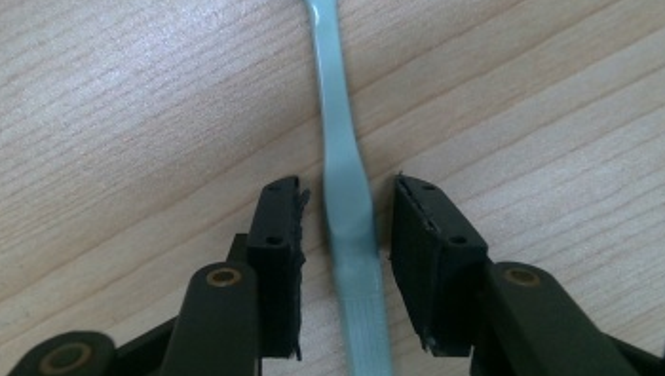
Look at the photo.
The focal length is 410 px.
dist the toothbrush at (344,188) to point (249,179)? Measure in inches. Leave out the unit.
1.0

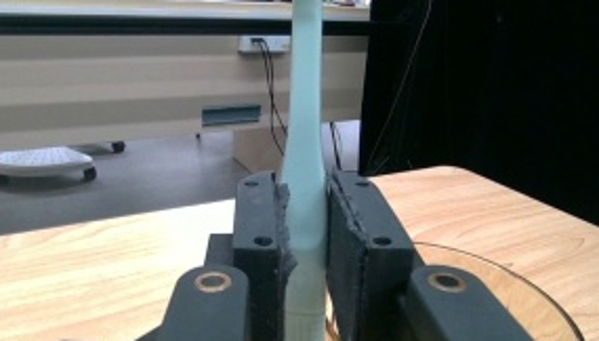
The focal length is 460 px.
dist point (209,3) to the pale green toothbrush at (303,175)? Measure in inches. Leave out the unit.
55.0

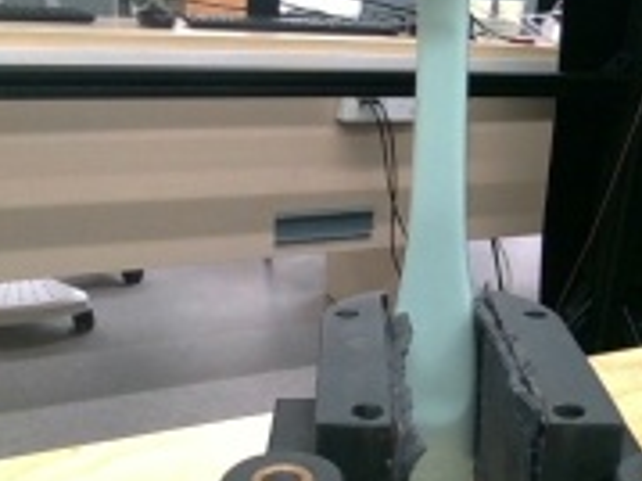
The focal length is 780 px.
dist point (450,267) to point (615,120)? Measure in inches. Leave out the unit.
55.4

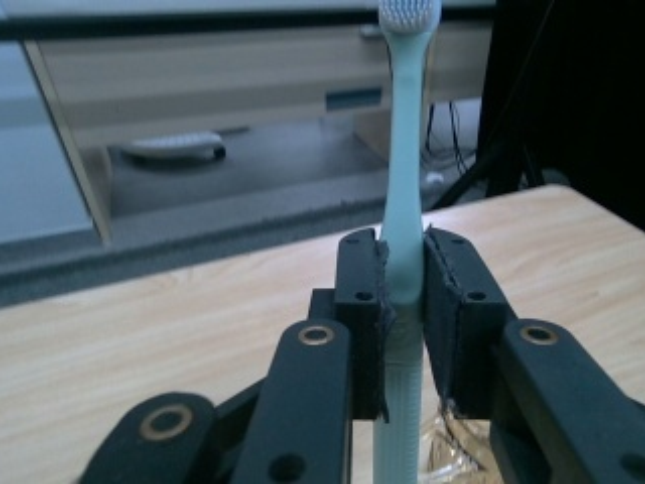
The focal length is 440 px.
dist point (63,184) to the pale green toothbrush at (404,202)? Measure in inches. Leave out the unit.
59.2

